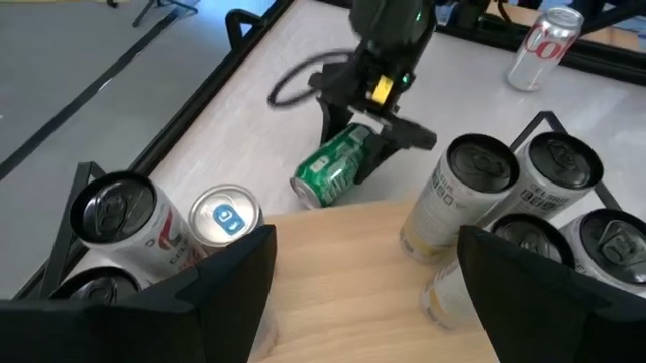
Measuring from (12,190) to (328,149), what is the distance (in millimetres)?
1637

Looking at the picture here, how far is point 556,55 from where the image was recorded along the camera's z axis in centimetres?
51.0

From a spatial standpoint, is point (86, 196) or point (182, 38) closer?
point (86, 196)

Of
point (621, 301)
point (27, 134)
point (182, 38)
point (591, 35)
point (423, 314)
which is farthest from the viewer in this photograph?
point (182, 38)

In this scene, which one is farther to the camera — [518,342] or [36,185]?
[36,185]

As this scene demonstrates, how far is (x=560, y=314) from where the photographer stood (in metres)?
0.062

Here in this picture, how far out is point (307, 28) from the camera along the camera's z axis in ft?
2.128

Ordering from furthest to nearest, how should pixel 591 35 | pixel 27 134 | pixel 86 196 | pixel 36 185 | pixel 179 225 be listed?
pixel 27 134
pixel 36 185
pixel 591 35
pixel 179 225
pixel 86 196

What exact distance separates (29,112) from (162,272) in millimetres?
1919

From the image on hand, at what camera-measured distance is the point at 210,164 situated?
1.550 ft

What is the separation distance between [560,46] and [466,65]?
14.9 cm

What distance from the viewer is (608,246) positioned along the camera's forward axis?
211 mm

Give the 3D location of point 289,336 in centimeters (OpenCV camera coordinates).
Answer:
(-3.6, 14.8, 31.7)

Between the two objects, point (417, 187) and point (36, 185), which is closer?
point (417, 187)

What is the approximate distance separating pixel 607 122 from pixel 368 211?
47.1cm

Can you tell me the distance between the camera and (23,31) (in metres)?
1.882

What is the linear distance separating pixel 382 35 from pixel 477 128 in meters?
0.301

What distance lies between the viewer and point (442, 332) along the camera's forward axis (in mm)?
324

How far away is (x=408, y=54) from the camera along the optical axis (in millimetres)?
345

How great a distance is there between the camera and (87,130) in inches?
60.33

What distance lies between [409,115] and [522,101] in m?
0.209

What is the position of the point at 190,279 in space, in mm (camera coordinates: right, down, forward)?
(-28, 20, 68)

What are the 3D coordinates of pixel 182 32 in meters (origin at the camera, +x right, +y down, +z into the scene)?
(-0.859, -0.908, 1.934)
